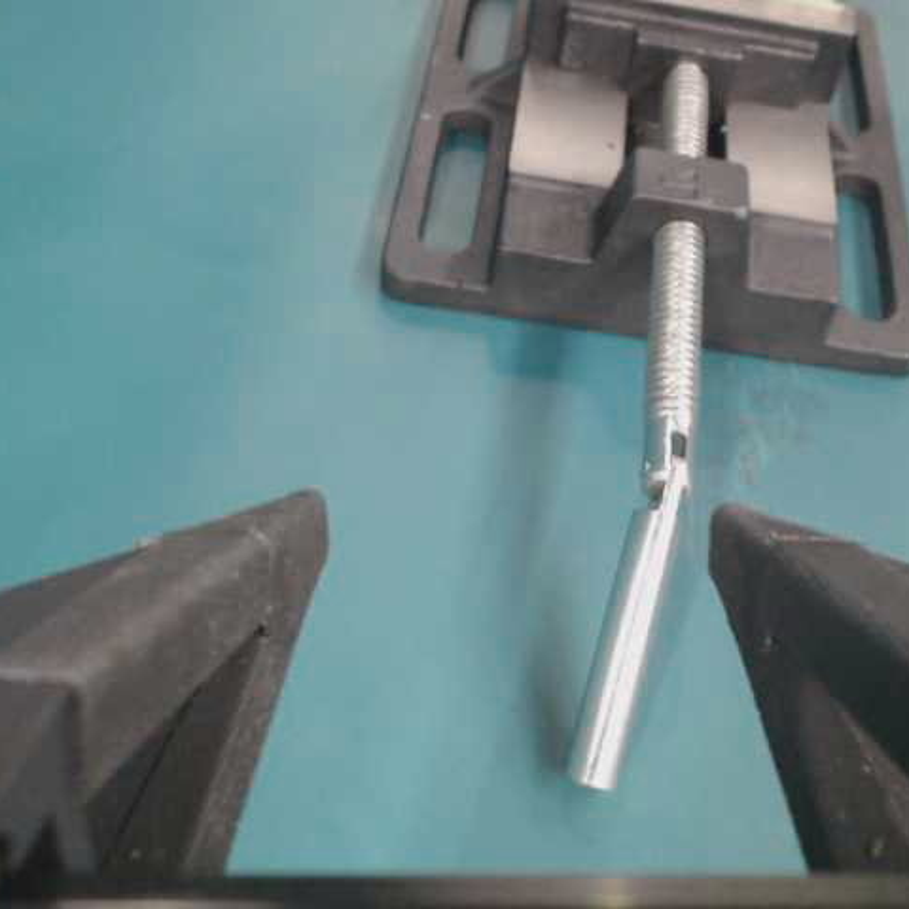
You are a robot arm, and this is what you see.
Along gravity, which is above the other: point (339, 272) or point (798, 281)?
point (798, 281)
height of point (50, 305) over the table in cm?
0.0
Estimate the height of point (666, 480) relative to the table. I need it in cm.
4.9
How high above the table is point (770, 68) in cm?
3.9
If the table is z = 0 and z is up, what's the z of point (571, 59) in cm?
3.2
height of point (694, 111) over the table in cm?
3.8
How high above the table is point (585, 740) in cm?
2.0
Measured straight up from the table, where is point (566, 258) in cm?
2.6
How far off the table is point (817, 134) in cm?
2.7
